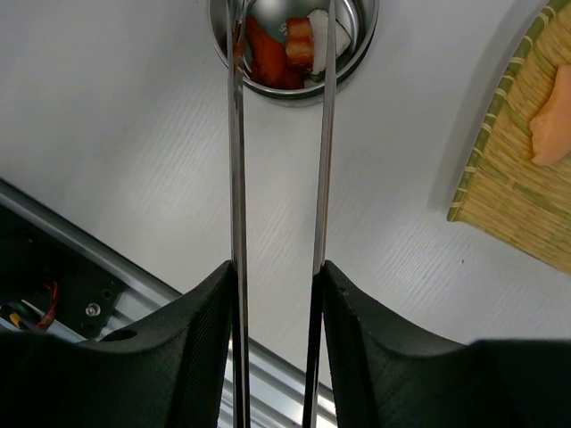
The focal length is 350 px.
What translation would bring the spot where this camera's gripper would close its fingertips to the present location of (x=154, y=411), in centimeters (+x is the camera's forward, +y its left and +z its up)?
(-9.2, 1.8, -1.2)

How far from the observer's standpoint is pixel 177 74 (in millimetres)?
313

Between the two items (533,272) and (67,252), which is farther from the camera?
(67,252)

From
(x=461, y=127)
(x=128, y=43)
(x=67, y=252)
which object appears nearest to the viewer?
(x=461, y=127)

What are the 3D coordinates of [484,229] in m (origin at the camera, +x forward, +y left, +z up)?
(0.274, -0.158, -0.010)

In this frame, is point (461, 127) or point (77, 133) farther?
point (77, 133)

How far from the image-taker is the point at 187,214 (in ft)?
1.081

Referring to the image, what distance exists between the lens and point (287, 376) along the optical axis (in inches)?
13.32

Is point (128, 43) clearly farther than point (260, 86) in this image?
Yes

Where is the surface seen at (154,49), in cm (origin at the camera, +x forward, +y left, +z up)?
(31.3, 11.8, 15.1)

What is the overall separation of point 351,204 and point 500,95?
13.8 centimetres

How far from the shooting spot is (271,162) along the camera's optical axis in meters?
0.314

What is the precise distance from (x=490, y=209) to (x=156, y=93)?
0.992ft

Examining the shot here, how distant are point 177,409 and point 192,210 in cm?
27.6

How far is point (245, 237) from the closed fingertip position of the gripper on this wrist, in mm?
180

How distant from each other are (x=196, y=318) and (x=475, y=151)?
0.253 m

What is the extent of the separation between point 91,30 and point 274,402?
1.291ft

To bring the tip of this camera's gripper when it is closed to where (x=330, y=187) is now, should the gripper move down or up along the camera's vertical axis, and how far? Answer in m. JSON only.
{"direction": "up", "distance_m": 0.046}

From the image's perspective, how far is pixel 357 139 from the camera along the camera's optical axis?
0.302m

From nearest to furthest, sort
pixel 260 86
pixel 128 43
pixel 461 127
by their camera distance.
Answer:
pixel 260 86, pixel 461 127, pixel 128 43

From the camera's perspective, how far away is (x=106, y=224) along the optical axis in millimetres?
341

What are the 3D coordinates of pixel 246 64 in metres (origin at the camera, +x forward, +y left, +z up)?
(0.287, 0.032, 0.126)

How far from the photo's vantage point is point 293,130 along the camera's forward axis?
30.8 centimetres

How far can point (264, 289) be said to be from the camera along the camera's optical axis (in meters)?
0.330

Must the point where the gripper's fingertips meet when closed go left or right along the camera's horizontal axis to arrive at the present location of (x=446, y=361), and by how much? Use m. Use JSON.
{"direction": "right", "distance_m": 0.023}

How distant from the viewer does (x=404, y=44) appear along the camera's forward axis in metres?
0.288

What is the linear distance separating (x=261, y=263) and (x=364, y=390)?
0.263 m
